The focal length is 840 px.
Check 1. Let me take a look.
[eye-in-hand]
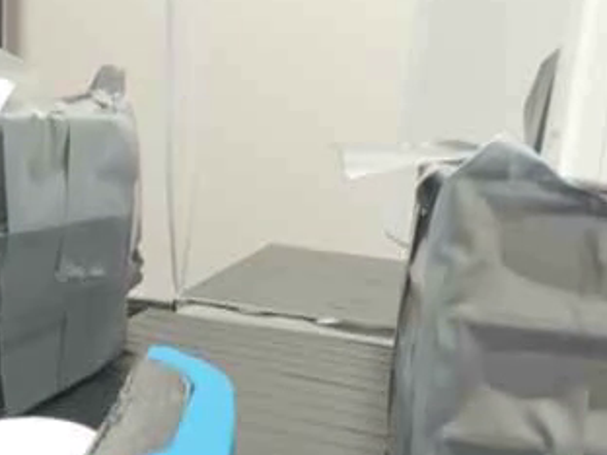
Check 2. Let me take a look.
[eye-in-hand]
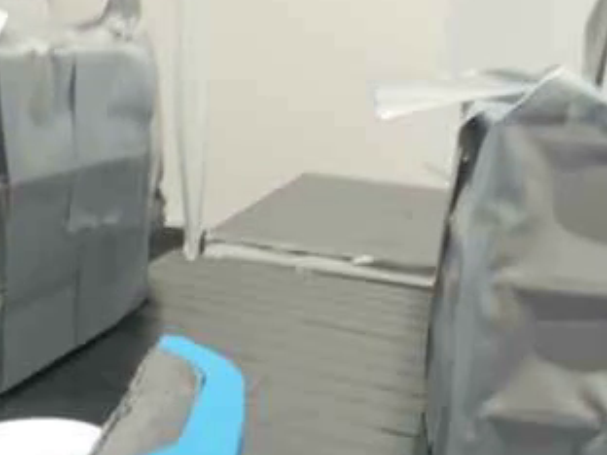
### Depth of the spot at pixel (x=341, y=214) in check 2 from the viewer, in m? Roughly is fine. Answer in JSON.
{"value_m": 0.51}

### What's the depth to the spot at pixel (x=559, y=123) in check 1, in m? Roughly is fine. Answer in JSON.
{"value_m": 0.24}

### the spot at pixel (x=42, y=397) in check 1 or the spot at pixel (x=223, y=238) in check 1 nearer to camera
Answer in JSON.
{"value": "spot at pixel (x=42, y=397) in check 1"}

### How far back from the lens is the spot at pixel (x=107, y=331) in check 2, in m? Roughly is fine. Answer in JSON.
{"value_m": 0.34}

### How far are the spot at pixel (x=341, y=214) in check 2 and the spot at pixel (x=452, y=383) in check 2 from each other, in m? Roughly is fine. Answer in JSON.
{"value_m": 0.29}

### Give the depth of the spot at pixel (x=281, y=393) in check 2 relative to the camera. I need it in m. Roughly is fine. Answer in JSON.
{"value_m": 0.30}

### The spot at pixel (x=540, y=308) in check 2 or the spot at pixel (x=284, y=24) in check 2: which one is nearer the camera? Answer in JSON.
{"value": "spot at pixel (x=540, y=308) in check 2"}

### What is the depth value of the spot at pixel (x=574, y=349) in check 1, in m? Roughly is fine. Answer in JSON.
{"value_m": 0.24}

